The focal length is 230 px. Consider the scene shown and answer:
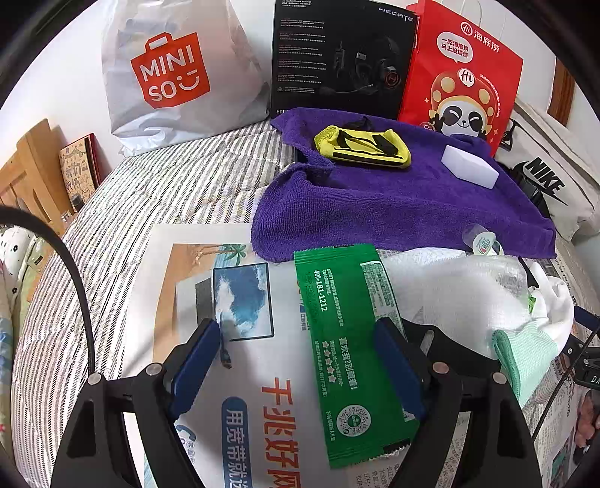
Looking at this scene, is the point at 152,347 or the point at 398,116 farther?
the point at 398,116

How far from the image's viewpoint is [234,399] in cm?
9.5

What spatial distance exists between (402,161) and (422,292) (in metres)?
0.148

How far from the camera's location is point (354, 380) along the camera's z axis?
0.100 meters

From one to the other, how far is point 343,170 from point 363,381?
19.1cm

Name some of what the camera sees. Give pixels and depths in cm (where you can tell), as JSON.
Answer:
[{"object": "striped bedding", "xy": [94, 263]}, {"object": "green sachet", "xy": [349, 353], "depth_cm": 10.8}, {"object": "red panda bag", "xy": [461, 75]}, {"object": "Miniso bag", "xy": [176, 75]}, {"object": "white sponge block", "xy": [471, 169], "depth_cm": 22.4}, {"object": "black headset box", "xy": [338, 56]}]

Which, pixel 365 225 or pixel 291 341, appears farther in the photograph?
pixel 365 225

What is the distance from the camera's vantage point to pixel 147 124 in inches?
8.93

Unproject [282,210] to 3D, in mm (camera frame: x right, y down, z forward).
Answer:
(-9, -31, 139)

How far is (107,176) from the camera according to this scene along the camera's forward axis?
22.5 centimetres

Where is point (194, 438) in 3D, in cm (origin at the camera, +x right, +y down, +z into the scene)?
(-5.0, 8.6, 7.9)

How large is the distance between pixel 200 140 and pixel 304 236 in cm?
24.4

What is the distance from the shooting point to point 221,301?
12.9 centimetres

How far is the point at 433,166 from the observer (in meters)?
0.250

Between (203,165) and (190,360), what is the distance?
0.217 meters

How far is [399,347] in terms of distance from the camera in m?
0.084

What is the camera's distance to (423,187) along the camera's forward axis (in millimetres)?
210

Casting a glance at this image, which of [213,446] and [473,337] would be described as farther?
[473,337]
